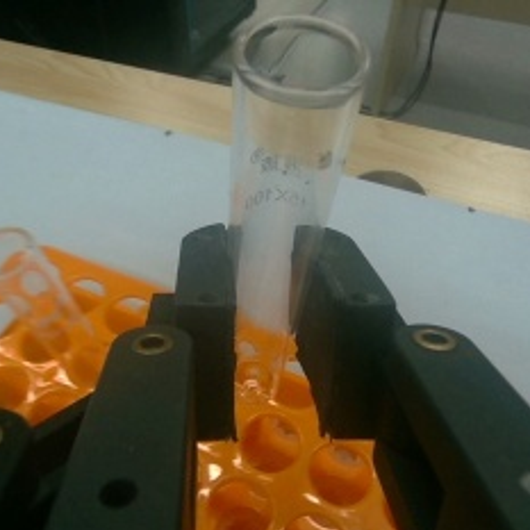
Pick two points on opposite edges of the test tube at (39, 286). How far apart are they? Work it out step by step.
Physical size: about 1.5 cm
Edges: (14, 308), (58, 272)
Apparent size = sqrt((58 - 14)^2 + (308 - 272)^2) = 57 px
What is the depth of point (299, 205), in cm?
7.2
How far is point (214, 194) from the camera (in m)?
0.303
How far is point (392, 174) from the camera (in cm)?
34.0
